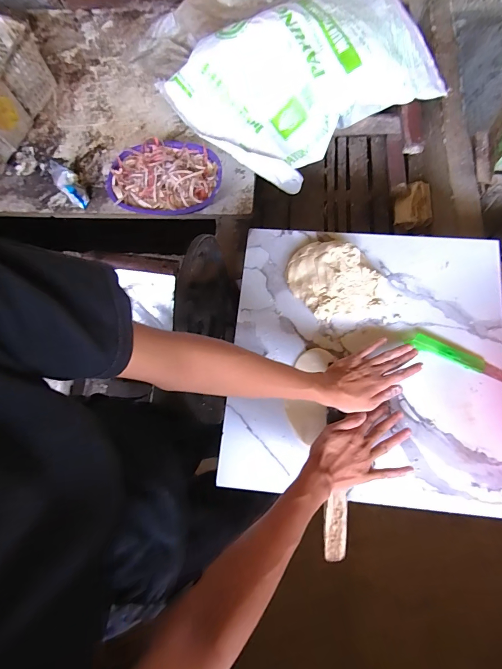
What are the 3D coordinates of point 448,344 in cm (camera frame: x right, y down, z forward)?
(36.7, 1.9, 57.2)

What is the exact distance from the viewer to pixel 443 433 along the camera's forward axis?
0.54m

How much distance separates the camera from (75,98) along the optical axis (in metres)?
1.10

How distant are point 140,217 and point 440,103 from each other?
37.50 inches

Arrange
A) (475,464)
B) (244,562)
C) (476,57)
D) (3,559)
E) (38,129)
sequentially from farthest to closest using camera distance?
(476,57) > (38,129) > (475,464) > (244,562) > (3,559)

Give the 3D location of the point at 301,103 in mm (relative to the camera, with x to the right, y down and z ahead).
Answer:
(140, -595, 848)

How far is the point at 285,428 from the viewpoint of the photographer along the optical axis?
0.59m

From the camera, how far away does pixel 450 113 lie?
922mm

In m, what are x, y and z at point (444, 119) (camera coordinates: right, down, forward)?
(0.582, -0.635, 0.921)

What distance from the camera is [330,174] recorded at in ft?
3.66

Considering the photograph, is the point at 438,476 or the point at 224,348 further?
the point at 438,476

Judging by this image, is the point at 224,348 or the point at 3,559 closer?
the point at 3,559

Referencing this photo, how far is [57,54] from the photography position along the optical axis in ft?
3.75

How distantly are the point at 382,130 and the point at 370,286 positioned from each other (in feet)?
2.30

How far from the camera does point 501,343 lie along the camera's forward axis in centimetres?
55.4

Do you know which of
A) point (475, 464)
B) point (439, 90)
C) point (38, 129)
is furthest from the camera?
point (38, 129)

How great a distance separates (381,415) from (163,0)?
4.915 ft

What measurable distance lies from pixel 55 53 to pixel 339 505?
1.52 meters

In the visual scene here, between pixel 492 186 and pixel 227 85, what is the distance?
2.434 feet

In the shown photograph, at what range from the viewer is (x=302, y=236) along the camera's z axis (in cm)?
66.3

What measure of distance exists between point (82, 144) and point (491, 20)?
4.806ft

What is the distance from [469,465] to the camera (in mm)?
526

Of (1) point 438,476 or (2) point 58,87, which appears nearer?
(1) point 438,476
